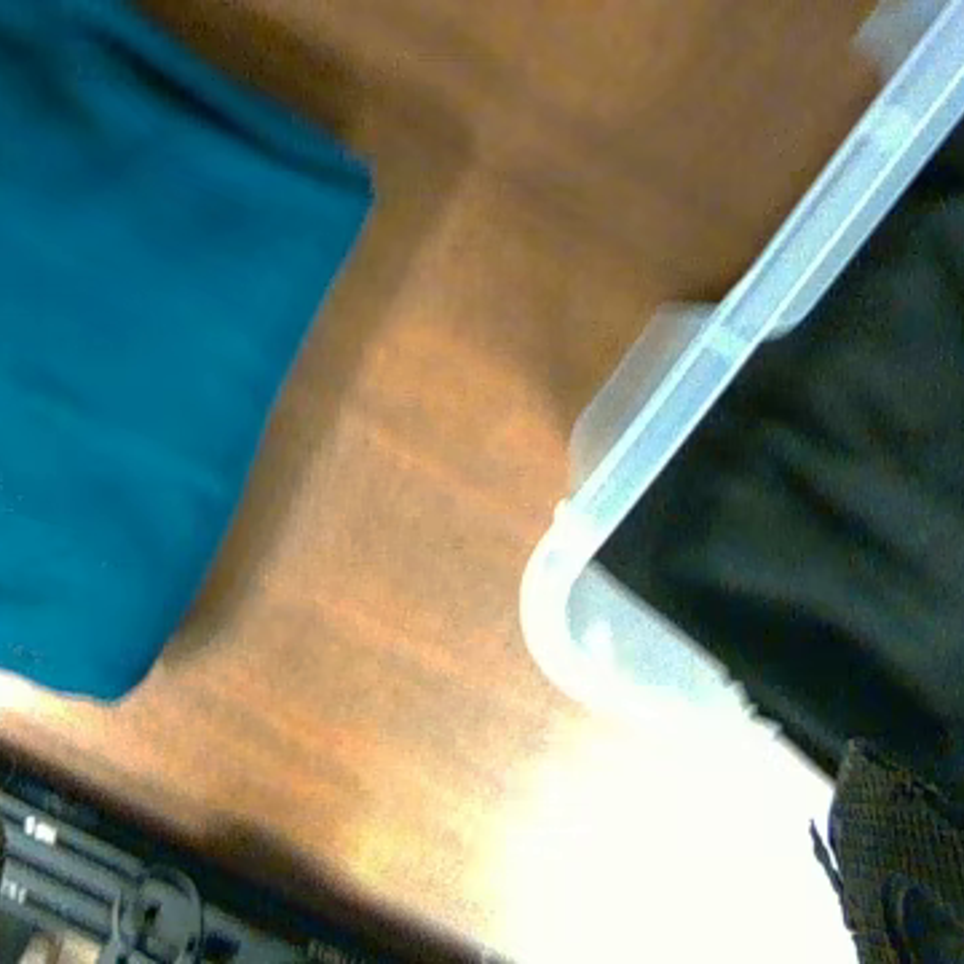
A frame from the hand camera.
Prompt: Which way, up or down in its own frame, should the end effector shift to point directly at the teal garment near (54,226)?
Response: It's up.

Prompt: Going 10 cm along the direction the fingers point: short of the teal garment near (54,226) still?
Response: yes

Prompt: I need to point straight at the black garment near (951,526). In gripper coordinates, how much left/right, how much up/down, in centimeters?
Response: Shift 14.8 cm right and 4.5 cm down.

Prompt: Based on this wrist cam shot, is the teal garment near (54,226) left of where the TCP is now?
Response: yes

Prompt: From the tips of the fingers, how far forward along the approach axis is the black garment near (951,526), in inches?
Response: 5.6 in forward.

